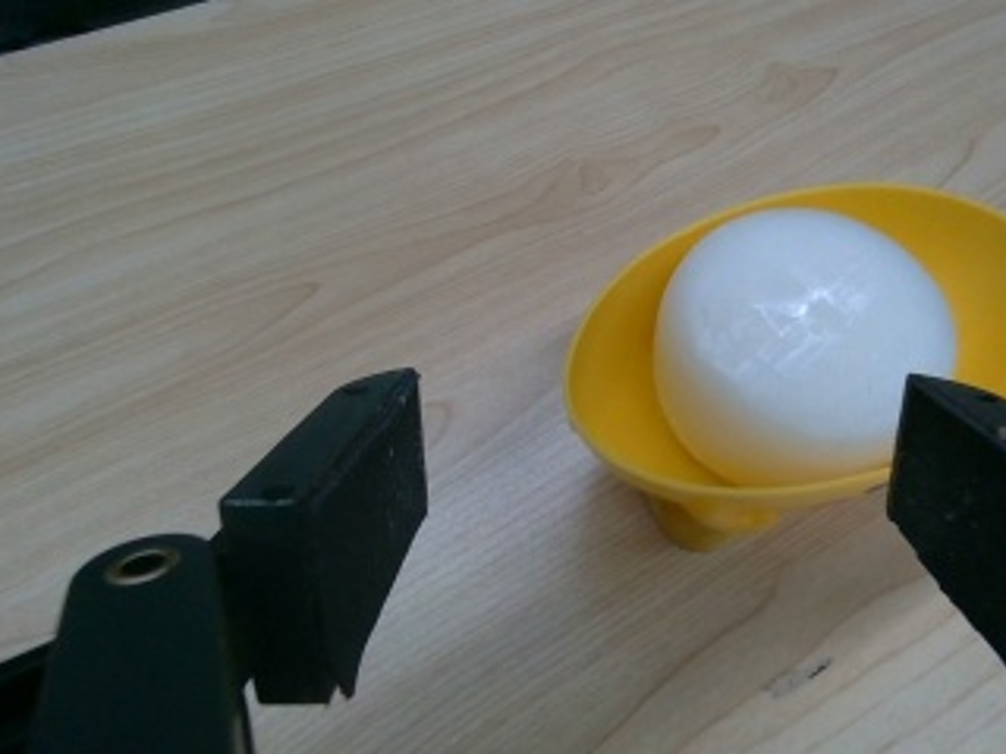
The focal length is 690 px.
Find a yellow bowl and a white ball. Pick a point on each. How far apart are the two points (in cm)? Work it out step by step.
Yellow bowl: at (991, 265), depth: about 17.4 cm
White ball: at (806, 315), depth: about 14.3 cm
Offset in the image plane: about 6.0 cm
Depth offset = 17.4 - 14.3 = 3.1 cm
Distance = sqrt(offset in the image plane^2 + depth offset^2) = sqrt(6.0^2 + 3.1^2) = 6.8 cm
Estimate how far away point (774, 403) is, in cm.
13.7
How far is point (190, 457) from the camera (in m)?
0.191
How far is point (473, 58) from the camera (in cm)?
28.6
